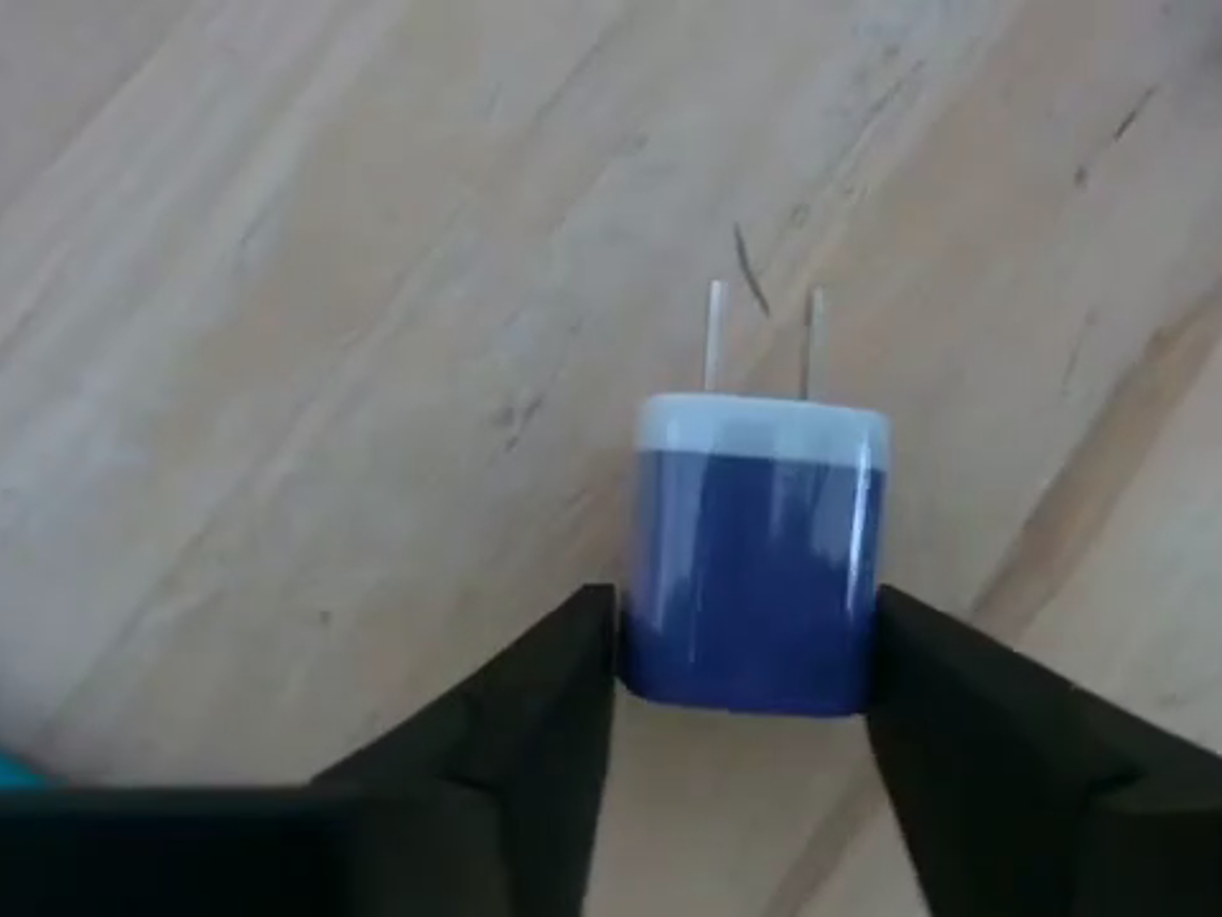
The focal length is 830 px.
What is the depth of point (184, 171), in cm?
10.8
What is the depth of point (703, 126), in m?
0.116
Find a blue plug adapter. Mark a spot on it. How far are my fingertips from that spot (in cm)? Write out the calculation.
Where the fingertips would meet: at (730, 611), depth ≈ 11.0 cm
Blue plug adapter: at (754, 584), depth ≈ 9.0 cm
Forward = object depth - fingertip depth = 9.0 - 11.0 = -2.0 cm
Right of the fingertips ≈ 0.1 cm
Down from the fingertips ≈ -0.6 cm
Distance = √(forward² + right² + down²) = √((-2.0)² + 0.1² + (-0.6)²) = 2.1 cm
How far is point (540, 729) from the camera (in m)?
0.067
